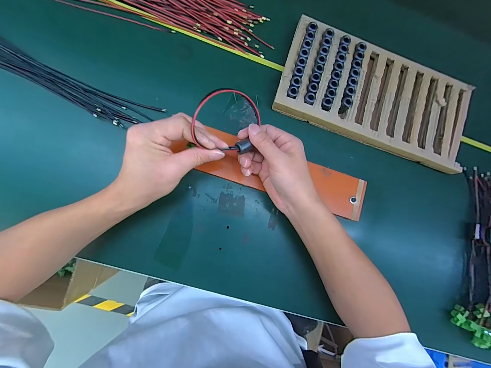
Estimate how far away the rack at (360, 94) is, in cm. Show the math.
Endpoints: (285, 62), (464, 129)
True span: about 34.3 cm
Span in the image = sqrt((464 - 285)^2 + (129 - 62)^2) = 191 px
Focal length: about 210 px
Distance from the camera = focal length * true span / span in the image = 210 * 34.3 / 191 = 37.7 cm
